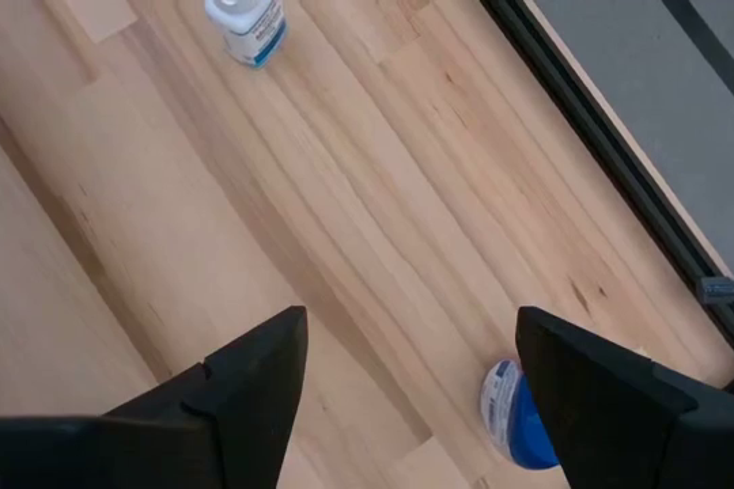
What distance lies between the small blue-capped bottle at 515,413 and the tips of the gripper?
roughly 21.3cm
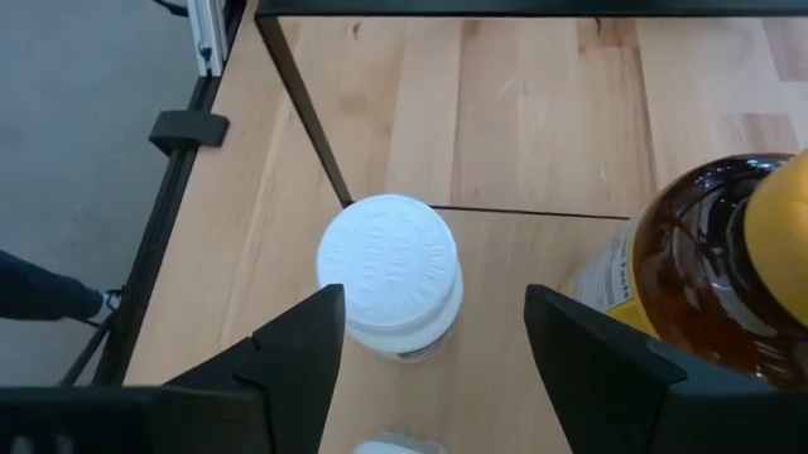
What distance lies between the white-capped bottle at 388,270 and the tips of the gripper?
roughly 2.4cm
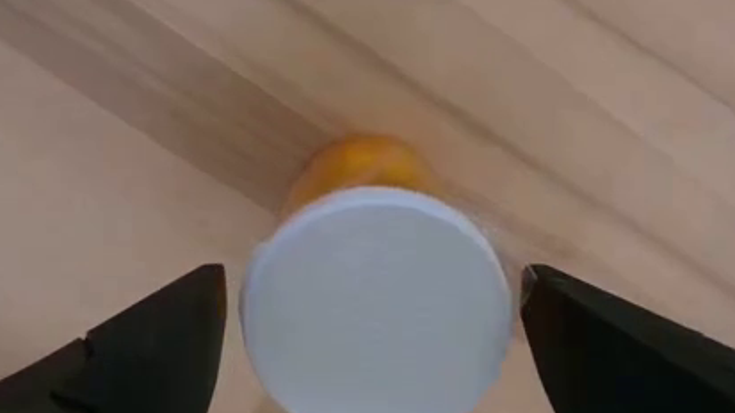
What distance lies between the small orange bottle and the tips of the gripper?
roughly 1.4cm
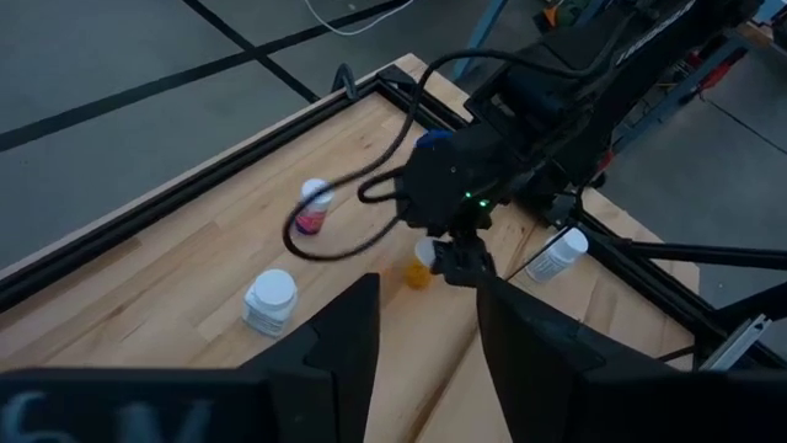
What distance lies between the pink bottle at 314,209 and the tips of the gripper?
roughly 39.9cm
